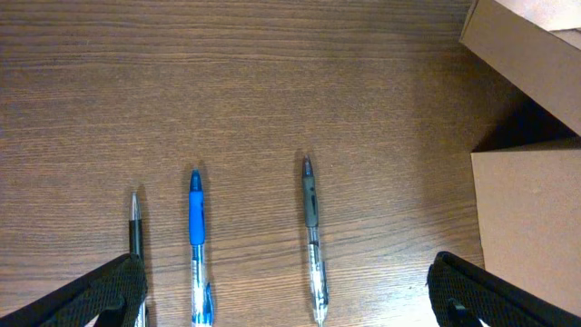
Was the camera aimed too far right to have the blue pen at [202, 305] centred?
A: no
B: yes
B

A crop window starts centred on the image; to bring it closer to the box at [521, 33], should it slide right or left?
A: right
B: left
A

